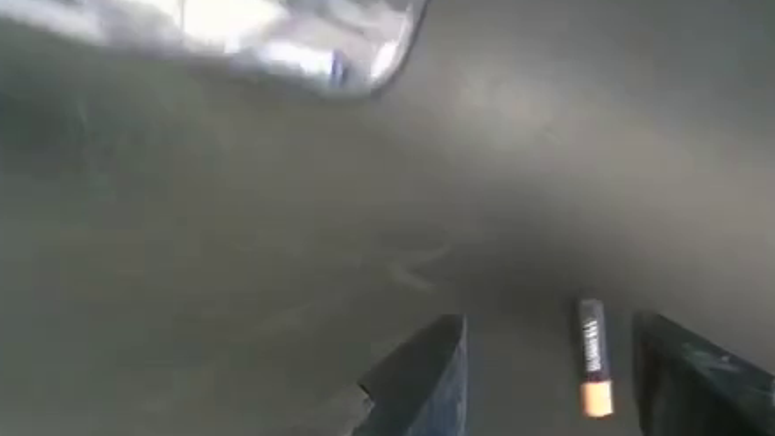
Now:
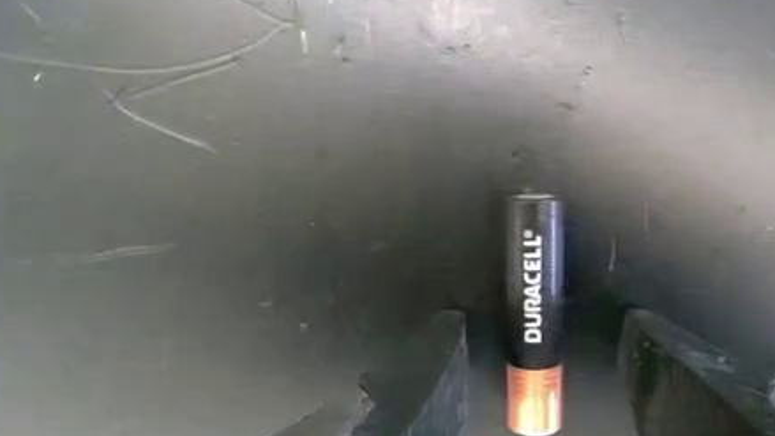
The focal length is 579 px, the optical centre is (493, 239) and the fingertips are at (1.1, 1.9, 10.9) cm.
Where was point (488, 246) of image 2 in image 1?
[569, 328]
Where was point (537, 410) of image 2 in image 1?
[599, 399]
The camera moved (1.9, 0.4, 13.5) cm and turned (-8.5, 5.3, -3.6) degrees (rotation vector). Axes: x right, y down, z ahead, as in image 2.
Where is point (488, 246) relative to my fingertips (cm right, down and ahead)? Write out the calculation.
In image 1: (569, 328)
Lens distortion: too large to triangulate
Estimated depth ≈ 10.4 cm
Right of the camera = (x - centre x) · depth / focal length = (488 - 493) · 10.4 / 579 = -0.1 cm
Down from the camera = (y - centre y) · depth / focal length = (246 - 239) · 10.4 / 579 = 0.1 cm
Offset = (right, down, depth) - fingertips = (-0.1, 0.1, 10.4) - (1.1, 1.9, 10.9) = (-1.2, -1.8, -0.5) cm
Would closing now pinch that exact spot? maybe
